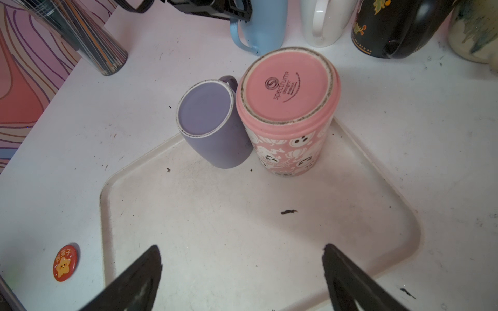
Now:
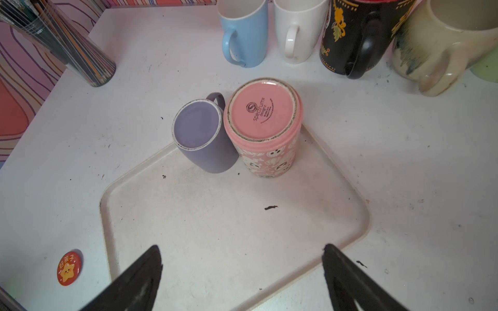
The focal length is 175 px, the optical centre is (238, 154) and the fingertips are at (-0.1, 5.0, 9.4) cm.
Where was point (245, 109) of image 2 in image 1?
[264, 85]
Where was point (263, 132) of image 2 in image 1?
[286, 113]
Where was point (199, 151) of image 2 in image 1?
[206, 139]
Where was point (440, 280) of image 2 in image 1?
out of view
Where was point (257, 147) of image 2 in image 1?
[279, 131]
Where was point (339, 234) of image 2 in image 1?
[377, 252]
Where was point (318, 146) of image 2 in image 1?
[350, 140]
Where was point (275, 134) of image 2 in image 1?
[303, 115]
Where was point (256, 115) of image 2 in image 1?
[277, 93]
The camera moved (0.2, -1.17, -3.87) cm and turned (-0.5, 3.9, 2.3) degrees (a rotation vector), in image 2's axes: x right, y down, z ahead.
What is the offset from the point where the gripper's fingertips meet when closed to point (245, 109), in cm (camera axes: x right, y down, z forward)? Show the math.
Match in image 1: (264, 85)
Lens distortion: small
Corrected for the turn = (264, 85) rotated by (0.5, -3.9, -2.3) degrees = (249, 83)
Parallax in y = 83 − 109 = -26 px
Pixels from centre = 83 − 154 = -71 px
Depth = (focal length × move down − pixels from centre × move ahead) ÷ parallax = (175 × (-1.17) − (-71) × (-3.87)) ÷ (-26) = (-204.75 − 274.77) ÷ (-26) = -479.52 ÷ (-26) = 18.4 cm
Right of the camera ≈ 0.7 cm
Down from the camera ≈ -4.5 cm
From the fingertips = (right, down, depth) − fingertips = (0.7, -4.5, 18.4) − (-0.1, 5.0, 9.4) = (0.8, -9.5, 9.0) cm
Between the fingers? no
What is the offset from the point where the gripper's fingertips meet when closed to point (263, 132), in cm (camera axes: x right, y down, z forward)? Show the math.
Match in image 1: (286, 113)
Lens distortion: small
Corrected for the turn = (286, 113) rotated by (0.5, -3.9, -2.3) degrees = (272, 110)
Parallax in y = 110 − 132 = -22 px
Pixels from centre = 110 − 154 = -44 px
Depth = (focal length × move down − pixels from centre × move ahead) ÷ parallax = (175 × (-1.17) − (-44) × (-3.87)) ÷ (-22) = (-204.75 − 170.28) ÷ (-22) = -375.03 ÷ (-22) = 17.0 cm
Right of the camera = (x − centre x) × depth ÷ focal length = (263 − 238) × 17.0 ÷ 175 = 2.4 cm
Down from the camera = (y − centre y) × depth ÷ focal length = (132 − 154) × 17.0 ÷ 175 = -2.1 cm
From the fingertips = (right, down, depth) − fingertips = (2.4, -2.1, 17.0) − (-0.1, 5.0, 9.4) = (2.5, -7.1, 7.6) cm
Between the fingers? no
